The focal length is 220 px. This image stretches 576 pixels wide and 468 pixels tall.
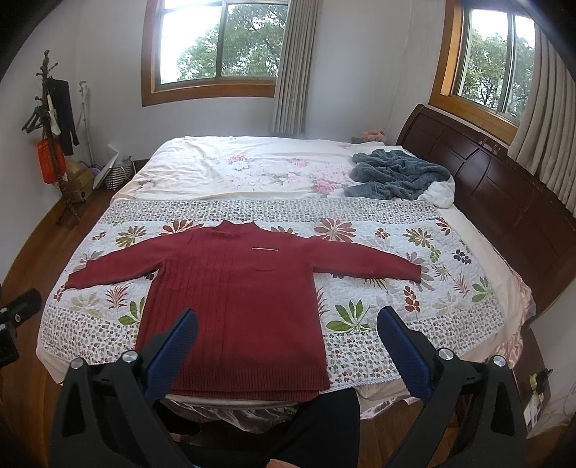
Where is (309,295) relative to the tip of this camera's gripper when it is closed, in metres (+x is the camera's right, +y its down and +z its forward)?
(0.058, 0.101, 0.487)

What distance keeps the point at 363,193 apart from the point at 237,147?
3.072ft

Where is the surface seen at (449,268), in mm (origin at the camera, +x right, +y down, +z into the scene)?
(637, 88, 712)

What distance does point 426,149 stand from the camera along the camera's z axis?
137.2 cm

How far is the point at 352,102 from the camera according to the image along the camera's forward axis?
1.837m

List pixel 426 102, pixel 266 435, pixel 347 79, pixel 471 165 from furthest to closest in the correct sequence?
pixel 347 79
pixel 426 102
pixel 471 165
pixel 266 435

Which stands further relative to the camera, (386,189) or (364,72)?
(364,72)

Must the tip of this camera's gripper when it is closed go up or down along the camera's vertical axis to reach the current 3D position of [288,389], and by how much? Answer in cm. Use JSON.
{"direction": "down", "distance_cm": 27.6}

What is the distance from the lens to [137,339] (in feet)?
1.413

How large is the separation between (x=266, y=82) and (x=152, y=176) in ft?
4.744

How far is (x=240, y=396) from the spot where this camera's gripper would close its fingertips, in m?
0.413

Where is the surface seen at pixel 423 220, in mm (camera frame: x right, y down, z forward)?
(648, -124, 922)

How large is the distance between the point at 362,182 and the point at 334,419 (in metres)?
1.153

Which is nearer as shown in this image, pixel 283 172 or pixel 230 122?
pixel 283 172

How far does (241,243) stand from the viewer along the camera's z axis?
2.459 feet

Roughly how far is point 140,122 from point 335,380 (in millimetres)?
2745

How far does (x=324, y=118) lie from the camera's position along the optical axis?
6.421 feet

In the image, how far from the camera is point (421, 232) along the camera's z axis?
0.870m

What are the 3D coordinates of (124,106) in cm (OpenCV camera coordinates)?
(-181.0, -154.3, 158.1)

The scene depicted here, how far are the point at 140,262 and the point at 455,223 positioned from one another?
4.408 feet

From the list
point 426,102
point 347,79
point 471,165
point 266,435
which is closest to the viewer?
point 266,435

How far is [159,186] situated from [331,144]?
1289 millimetres

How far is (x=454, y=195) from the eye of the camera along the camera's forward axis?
1084 millimetres

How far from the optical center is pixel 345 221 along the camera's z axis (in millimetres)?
894

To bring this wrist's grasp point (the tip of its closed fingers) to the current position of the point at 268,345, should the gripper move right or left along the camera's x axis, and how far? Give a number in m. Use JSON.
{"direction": "left", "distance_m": 0.047}

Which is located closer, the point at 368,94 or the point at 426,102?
the point at 426,102

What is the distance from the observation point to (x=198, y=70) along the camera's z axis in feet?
5.277
